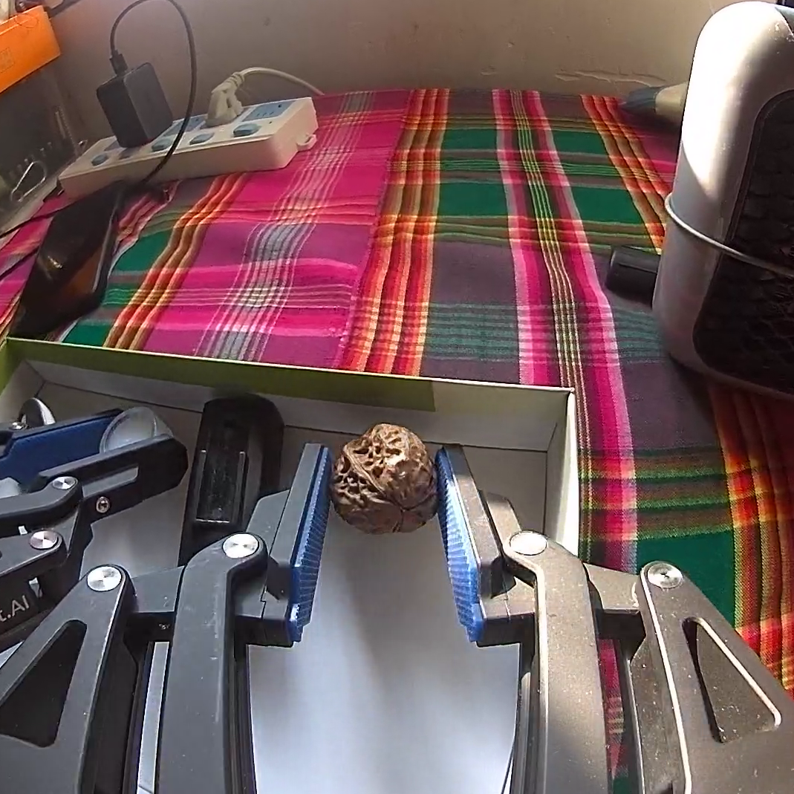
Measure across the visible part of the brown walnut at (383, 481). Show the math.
Real size: about 2.8 cm
Opposite edges: (383, 423), (383, 533)
Size in pixels = 533 - 423 = 110 px
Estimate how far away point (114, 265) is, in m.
0.251
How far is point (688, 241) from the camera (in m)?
0.113
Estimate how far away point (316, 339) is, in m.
0.185
